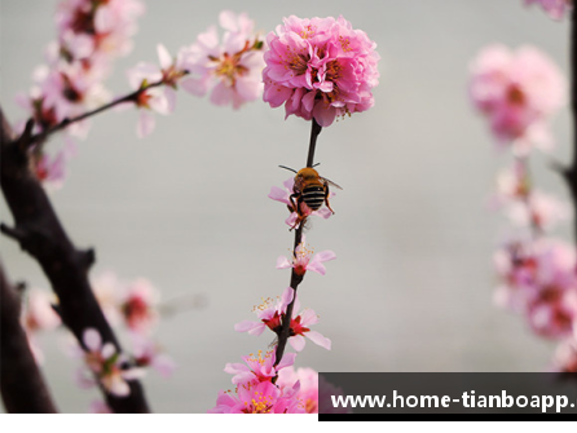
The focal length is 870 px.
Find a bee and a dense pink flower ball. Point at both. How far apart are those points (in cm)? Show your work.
Bee: at (309, 191), depth: about 23.5 cm
Dense pink flower ball: at (320, 69), depth: about 23.2 cm
Gap across the image: about 3.3 cm
Depth gap = 23.5 - 23.2 = 0.3 cm
Total distance = sqrt(gap across the image^2 + depth gap^2) = sqrt(3.3^2 + 0.3^2) = 3.3 cm
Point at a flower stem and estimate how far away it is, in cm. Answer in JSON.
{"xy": [298, 241], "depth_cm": 22.5}
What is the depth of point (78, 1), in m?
0.41
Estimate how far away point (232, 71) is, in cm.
29.9
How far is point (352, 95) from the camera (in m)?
0.23
